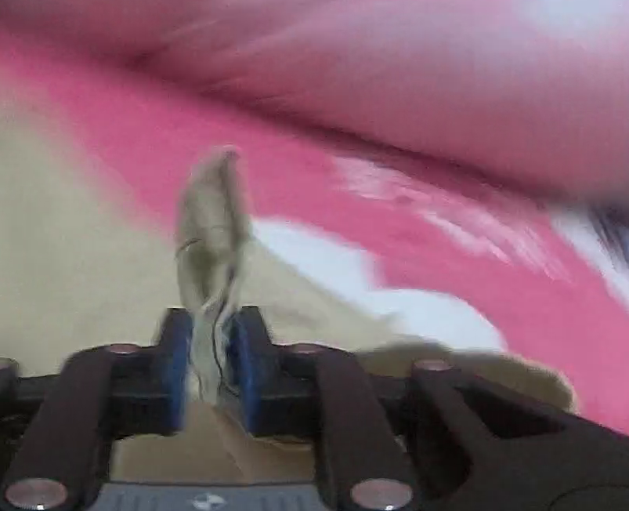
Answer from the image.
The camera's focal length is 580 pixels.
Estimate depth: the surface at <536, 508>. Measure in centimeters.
5.9
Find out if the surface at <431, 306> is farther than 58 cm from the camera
no
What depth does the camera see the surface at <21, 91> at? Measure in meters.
0.354
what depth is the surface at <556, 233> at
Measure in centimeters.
48.7
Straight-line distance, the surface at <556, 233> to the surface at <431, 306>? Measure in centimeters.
19.7
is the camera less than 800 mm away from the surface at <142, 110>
yes
